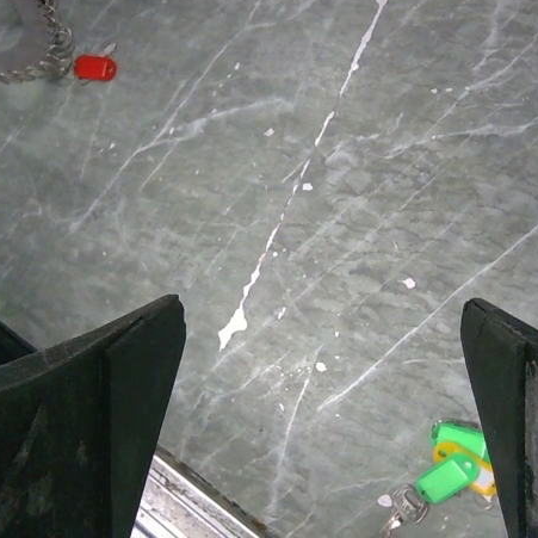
Are the gripper fingertips closer than 20 inches to the red tag at <91, 67>? Reply YES or NO.
Answer:
YES
